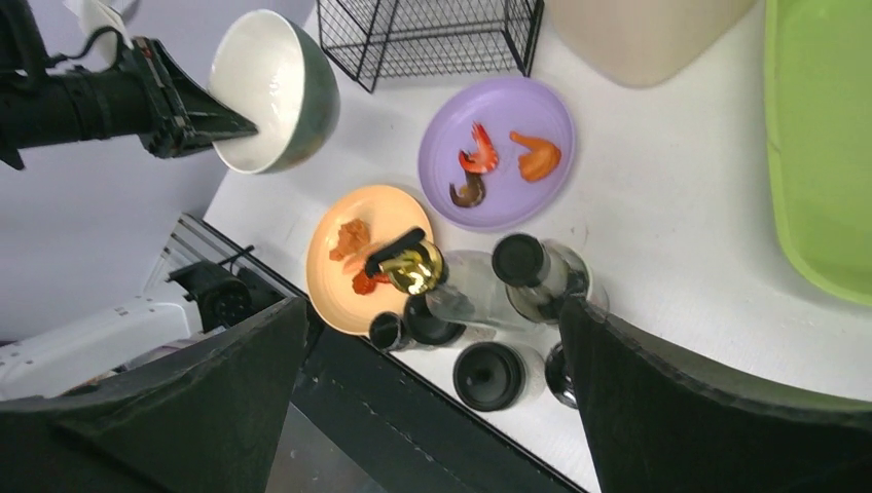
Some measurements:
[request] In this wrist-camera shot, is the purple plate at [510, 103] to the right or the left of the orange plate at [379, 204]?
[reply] right
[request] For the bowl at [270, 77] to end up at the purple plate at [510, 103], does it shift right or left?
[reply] right
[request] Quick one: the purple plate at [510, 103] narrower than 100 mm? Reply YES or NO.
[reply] NO
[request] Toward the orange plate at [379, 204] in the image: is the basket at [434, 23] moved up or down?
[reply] down
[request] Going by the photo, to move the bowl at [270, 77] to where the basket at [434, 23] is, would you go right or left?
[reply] right
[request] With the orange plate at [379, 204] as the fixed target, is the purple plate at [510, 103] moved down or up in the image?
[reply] down
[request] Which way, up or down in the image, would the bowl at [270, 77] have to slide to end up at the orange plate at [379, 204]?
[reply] down
